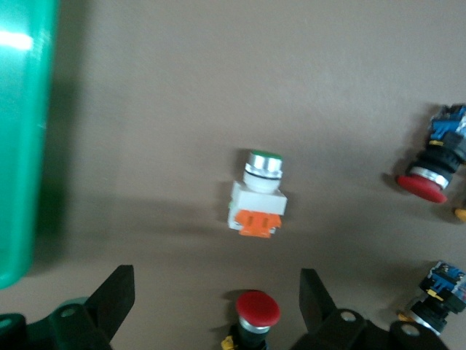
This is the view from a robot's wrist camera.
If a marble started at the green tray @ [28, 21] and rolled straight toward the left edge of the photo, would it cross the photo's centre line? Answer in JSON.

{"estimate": "no"}

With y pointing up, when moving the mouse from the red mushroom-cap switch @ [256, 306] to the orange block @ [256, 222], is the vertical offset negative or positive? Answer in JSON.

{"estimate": "positive"}

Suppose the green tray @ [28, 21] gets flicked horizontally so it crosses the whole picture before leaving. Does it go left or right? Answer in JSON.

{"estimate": "right"}

